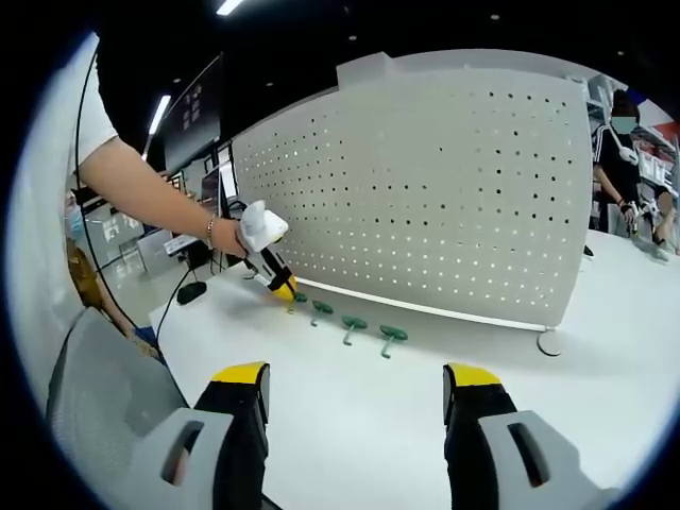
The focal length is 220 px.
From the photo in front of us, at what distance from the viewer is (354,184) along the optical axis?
0.342 meters

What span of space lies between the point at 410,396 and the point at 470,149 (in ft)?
1.012

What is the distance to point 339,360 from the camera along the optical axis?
0.947ft

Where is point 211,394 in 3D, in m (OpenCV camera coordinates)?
(-0.058, 0.055, 0.068)

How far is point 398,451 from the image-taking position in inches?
6.24

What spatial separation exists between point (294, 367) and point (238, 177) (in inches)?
19.04

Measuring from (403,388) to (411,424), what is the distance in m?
0.052

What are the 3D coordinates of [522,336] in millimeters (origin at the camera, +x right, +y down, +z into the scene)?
(261, 115, 259)

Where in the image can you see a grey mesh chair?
[106, 393]

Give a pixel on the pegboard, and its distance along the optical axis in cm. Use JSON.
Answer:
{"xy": [425, 181], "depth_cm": 28.1}

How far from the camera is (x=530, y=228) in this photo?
223mm

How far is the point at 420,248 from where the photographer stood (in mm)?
326

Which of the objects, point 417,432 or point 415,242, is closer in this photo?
point 417,432

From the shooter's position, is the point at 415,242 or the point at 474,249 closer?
the point at 474,249

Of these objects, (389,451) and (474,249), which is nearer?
(389,451)

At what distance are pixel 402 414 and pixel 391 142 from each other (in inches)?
13.54

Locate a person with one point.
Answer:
(622,149)

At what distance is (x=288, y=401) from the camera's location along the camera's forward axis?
0.229m

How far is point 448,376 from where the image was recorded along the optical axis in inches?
3.69

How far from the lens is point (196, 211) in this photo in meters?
0.318
